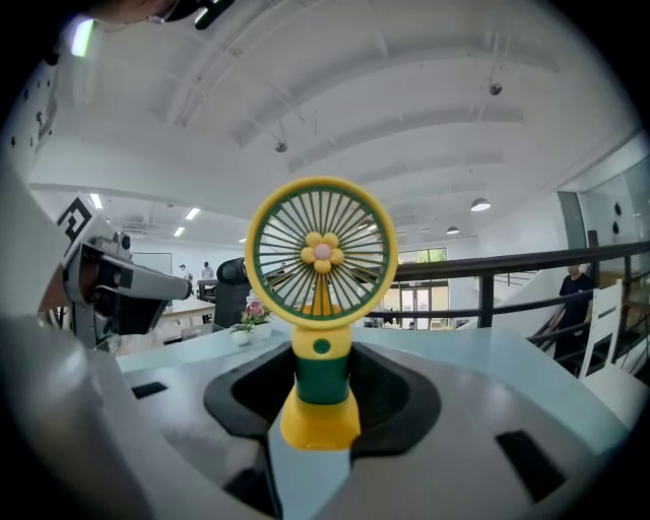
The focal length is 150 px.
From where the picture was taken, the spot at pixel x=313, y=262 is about 0.1 m away.
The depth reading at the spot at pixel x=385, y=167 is 3.5 m.
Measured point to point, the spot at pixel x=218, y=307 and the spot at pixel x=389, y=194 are 5.2 m apart.
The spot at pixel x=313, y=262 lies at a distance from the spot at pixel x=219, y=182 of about 3.3 m.
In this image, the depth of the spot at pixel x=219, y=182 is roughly 2.3 m.
